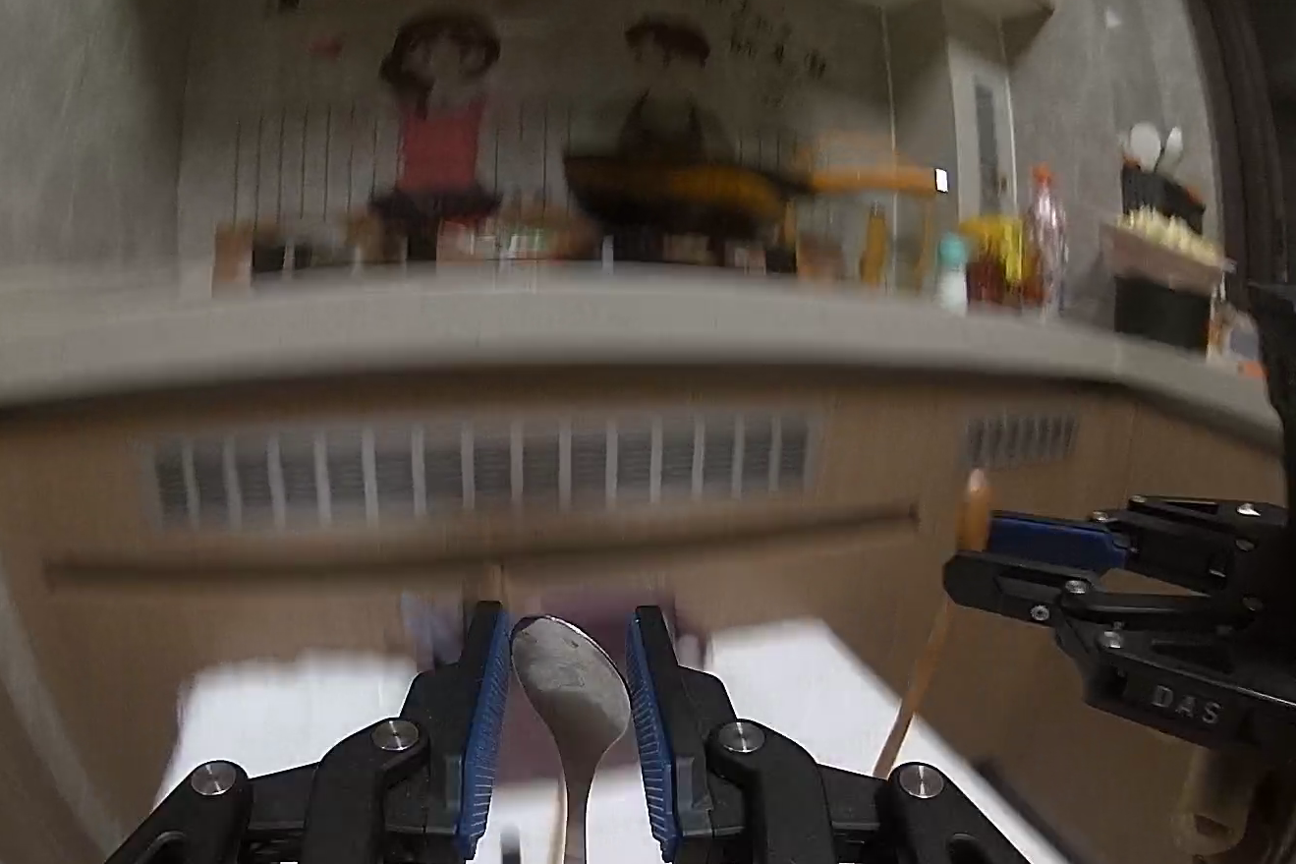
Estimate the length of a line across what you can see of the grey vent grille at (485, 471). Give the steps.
Real size ≈ 6.8 cm
Edge pixels: (483, 424), (487, 511)
Size in the image = √((487 − 483)² + (511 − 424)²) = 87 px
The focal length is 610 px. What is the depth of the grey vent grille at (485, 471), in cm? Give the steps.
Depth = focal length × real size / size in the image = 610 × 6.8 / 87 = 47.7 cm
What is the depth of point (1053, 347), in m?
0.527
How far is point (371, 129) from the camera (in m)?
0.849
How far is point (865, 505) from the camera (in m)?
0.552
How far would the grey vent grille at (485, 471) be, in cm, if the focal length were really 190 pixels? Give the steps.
Depth = focal length × real size / size in the image = 190 × 6.8 / 87 = 14.9 cm
